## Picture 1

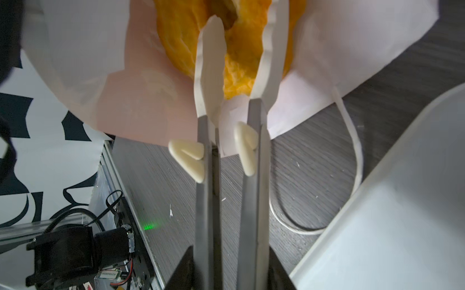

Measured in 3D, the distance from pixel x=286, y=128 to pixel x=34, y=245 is 405mm.
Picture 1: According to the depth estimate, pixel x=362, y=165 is 143mm from the camera.
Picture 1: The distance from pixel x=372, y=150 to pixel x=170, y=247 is 314mm.
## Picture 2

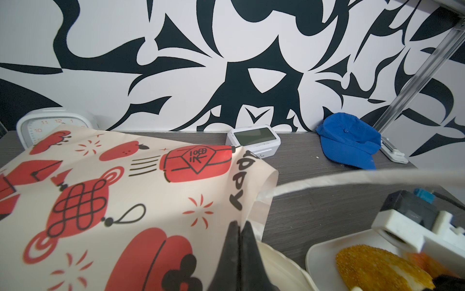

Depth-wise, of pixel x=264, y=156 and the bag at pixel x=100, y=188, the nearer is the bag at pixel x=100, y=188.
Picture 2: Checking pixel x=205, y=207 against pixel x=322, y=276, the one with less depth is pixel x=205, y=207.
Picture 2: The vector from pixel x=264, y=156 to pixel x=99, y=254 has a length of 365mm.
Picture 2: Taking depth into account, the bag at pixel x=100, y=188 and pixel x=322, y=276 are 321mm apart.
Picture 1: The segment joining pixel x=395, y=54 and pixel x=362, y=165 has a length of 76mm.
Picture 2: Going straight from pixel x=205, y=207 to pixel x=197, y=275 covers 36mm.
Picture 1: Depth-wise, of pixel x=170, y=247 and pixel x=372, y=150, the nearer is pixel x=372, y=150.
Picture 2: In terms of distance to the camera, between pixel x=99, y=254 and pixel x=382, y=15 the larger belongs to pixel x=382, y=15.
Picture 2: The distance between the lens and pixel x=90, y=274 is 97mm.
